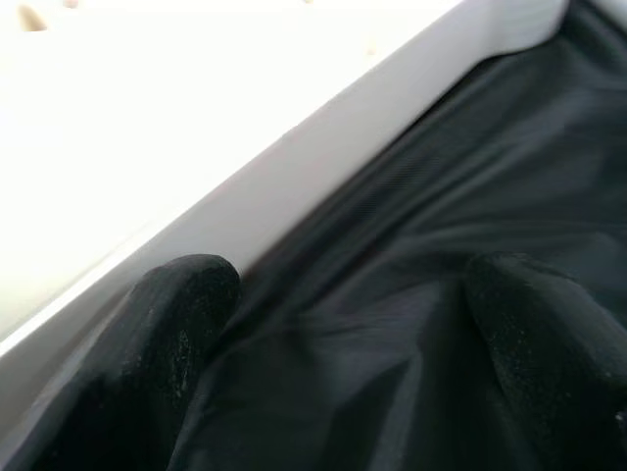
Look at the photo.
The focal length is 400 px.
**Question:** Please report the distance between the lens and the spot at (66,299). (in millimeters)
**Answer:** about 71 millimeters

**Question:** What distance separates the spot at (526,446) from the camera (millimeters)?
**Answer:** about 73 millimeters

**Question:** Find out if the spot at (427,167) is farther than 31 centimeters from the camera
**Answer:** no

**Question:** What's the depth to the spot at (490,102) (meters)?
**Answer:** about 0.144 meters

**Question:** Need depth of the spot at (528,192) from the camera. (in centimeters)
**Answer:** about 12.0 centimeters

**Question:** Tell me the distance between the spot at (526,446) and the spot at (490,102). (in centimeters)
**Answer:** about 11.5 centimeters

